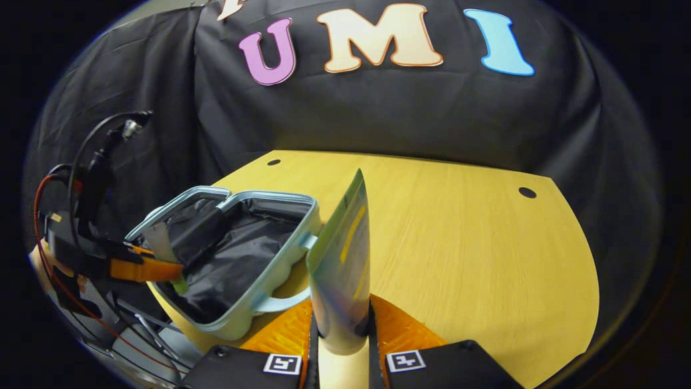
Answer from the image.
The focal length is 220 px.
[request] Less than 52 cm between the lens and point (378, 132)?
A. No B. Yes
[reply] A.
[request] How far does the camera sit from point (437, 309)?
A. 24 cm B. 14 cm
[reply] A.
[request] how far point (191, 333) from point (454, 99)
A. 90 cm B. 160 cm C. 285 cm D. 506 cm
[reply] A.
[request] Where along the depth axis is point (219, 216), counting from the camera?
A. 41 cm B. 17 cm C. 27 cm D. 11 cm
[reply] A.
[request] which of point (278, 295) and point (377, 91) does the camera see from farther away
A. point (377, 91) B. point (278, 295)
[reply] A.
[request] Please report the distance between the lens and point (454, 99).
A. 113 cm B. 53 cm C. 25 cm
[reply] B.
